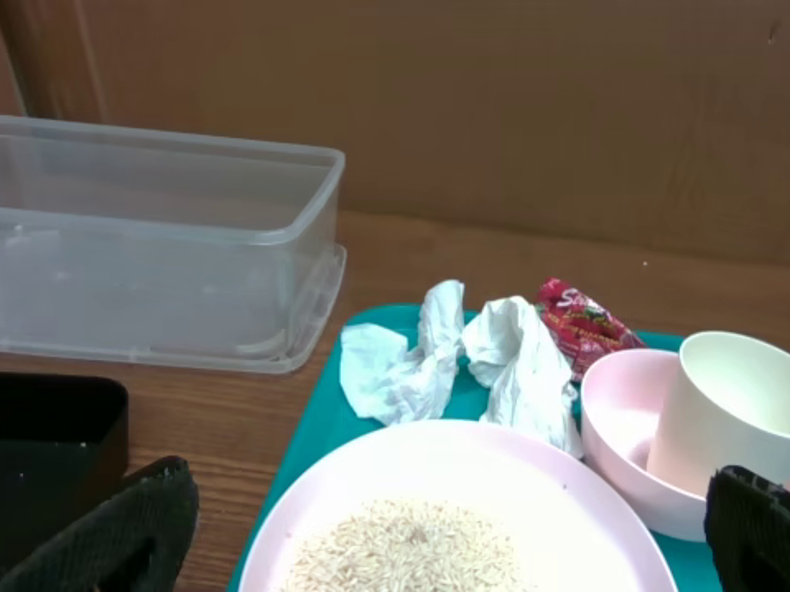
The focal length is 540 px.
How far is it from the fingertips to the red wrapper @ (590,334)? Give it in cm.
29.6
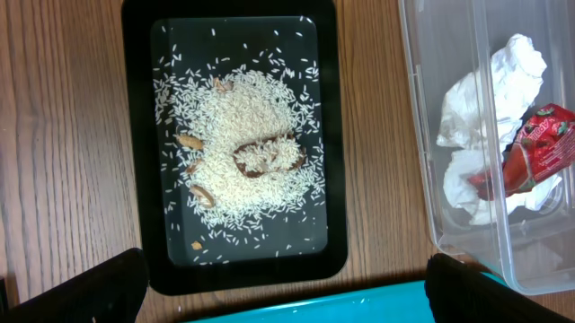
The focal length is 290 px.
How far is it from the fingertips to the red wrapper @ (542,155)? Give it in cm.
33.9
